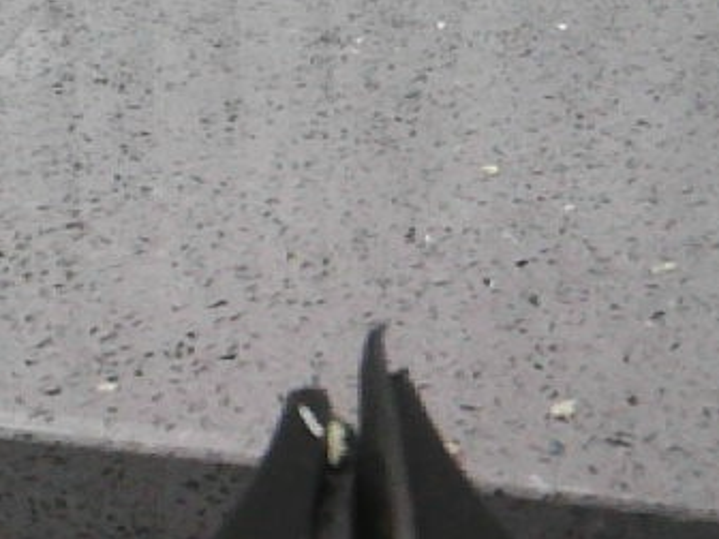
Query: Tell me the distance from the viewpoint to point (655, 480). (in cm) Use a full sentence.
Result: Point (655, 480) is at a depth of 17.6cm.
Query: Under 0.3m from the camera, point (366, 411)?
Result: Yes
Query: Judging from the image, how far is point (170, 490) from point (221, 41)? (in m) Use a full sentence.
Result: The vector from point (170, 490) to point (221, 41) has a length of 0.142m.
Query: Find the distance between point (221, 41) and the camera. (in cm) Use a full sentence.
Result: In camera coordinates, point (221, 41) has a depth of 28.3cm.
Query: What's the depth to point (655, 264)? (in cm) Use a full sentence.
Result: Relative to the camera, point (655, 264) sits at a depth of 21.8cm.
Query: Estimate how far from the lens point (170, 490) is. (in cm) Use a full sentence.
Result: Looking through the camera, point (170, 490) is about 18.0cm away.
